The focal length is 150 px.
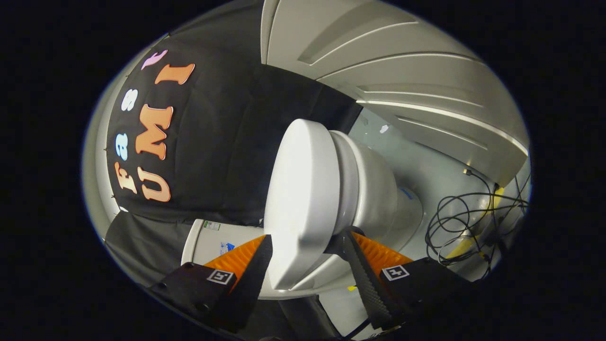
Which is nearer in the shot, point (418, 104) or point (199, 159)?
point (418, 104)

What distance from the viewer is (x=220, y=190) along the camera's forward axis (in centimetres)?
114.4

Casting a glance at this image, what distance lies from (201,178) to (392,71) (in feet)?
4.316

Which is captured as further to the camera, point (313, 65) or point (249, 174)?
point (249, 174)

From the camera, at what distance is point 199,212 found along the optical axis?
1160 millimetres

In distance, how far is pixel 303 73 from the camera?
11.61 inches

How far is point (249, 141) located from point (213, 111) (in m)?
0.376

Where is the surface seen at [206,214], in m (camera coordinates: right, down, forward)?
(-0.979, 0.461, 1.193)

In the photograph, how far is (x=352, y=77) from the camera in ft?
0.737

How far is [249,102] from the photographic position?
2.766 feet

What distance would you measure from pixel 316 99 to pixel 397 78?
38.42 inches

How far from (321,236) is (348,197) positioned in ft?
0.203

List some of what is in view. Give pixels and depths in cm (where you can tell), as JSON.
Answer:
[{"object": "tank", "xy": [215, 239], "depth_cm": 44.5}, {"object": "panelled door", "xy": [402, 71]}, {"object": "toilet lid", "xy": [300, 203]}, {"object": "seat", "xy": [348, 175], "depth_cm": 18.7}, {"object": "bowl", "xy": [378, 194]}, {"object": "pale floor", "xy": [426, 161], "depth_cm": 41.3}]

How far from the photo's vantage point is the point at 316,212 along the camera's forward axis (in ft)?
0.523

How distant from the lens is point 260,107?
2.937 ft

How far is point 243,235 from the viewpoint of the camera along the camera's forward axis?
514 millimetres

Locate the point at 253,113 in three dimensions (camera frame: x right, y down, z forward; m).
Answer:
(-0.360, -0.457, 0.904)

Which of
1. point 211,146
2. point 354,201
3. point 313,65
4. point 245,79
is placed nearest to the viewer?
point 354,201
